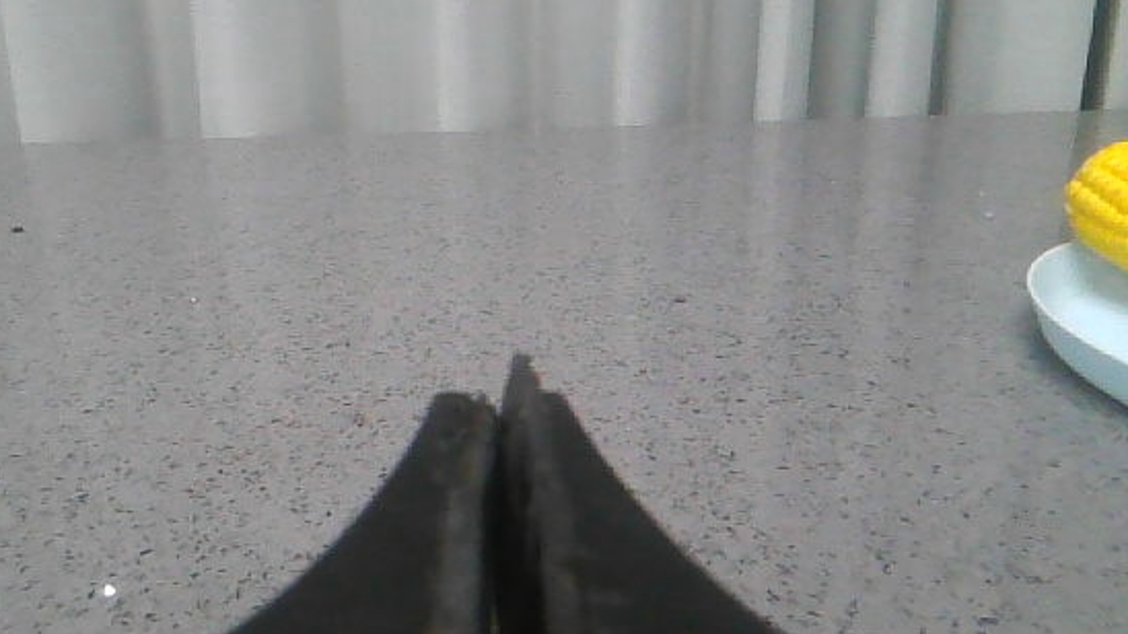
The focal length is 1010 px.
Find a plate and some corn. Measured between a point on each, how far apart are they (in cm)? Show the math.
Plate: pixel (1100, 315), depth ≈ 39.3 cm
Corn: pixel (1112, 196), depth ≈ 39.6 cm
Offset in the image plane ≈ 4.7 cm
Depth offset = 39.6 − 39.3 = 0.3 cm
Straight-line distance = √(offset in the image plane² + depth offset²) = √(4.7² + 0.3²) = 4.7 cm
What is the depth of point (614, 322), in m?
0.415
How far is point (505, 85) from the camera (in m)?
0.756
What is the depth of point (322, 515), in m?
0.290
